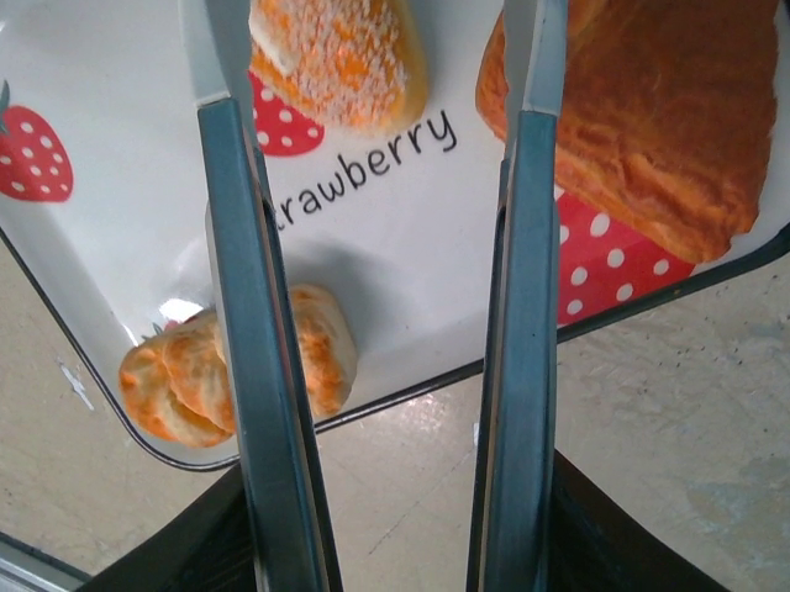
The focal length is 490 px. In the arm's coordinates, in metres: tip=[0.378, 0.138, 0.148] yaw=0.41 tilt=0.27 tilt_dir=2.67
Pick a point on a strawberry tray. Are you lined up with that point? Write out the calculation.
Strawberry tray: pixel (407, 246)
Spot straight below the gripper: (455, 285)
Error right in the picture ≈ -0.022 m
Error up in the picture ≈ 0.018 m
Picture right, in the arm's axes = (cos(yaw), sin(yaw)) = (cos(0.41), sin(0.41)) = (0.917, 0.399)
Picture up, in the arm's axes = (-sin(yaw), cos(yaw)) = (-0.399, 0.917)
Move = error right × picture right + error up × picture up = -0.022 × (0.917, 0.399) + 0.018 × (-0.399, 0.917) = (-0.027, 0.008) m
Goal = tip + move = (0.378, 0.138) + (-0.027, 0.008) = (0.351, 0.146) m
Distance to move = √((-0.027)² + 0.008²) = 0.028 m
Lined up (within 0.02 m)? 0.028 ≥ 0.02, so no
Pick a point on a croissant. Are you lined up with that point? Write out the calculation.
Croissant: pixel (653, 111)
Spot straight below the gripper: (455, 285)
Error right in the picture ≈ 0.064 m
Error up in the picture ≈ 0.070 m
Picture right, in the arm's axes = (cos(yaw), sin(yaw)) = (cos(0.41), sin(0.41)) = (0.917, 0.399)
Picture up, in the arm's axes = (-sin(yaw), cos(yaw)) = (-0.399, 0.917)
Move = error right × picture right + error up × picture up = 0.064 × (0.917, 0.399) + 0.070 × (-0.399, 0.917) = (0.031, 0.090) m
Goal = tip + move = (0.378, 0.138) + (0.031, 0.090) = (0.409, 0.228) m
Distance to move = √(0.031² + 0.090²) = 0.095 m
Lined up (within 0.02 m)? 0.095 ≥ 0.02, so no
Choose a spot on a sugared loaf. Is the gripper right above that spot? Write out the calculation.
Sugared loaf: pixel (333, 49)
Spot straight below the gripper: (455, 285)
Error right in the picture ≈ -0.039 m
Error up in the picture ≈ 0.093 m
Picture right, in the arm's axes = (cos(yaw), sin(yaw)) = (cos(0.41), sin(0.41)) = (0.917, 0.399)
Picture up, in the arm's axes = (-sin(yaw), cos(yaw)) = (-0.399, 0.917)
Move = error right × picture right + error up × picture up = -0.039 × (0.917, 0.399) + 0.093 × (-0.399, 0.917) = (-0.073, 0.070) m
Goal = tip + move = (0.378, 0.138) + (-0.073, 0.070) = (0.305, 0.208) m
Distance to move = √((-0.073)² + 0.070²) = 0.101 m
Lined up (within 0.02 m)? 0.101 ≥ 0.02, so no
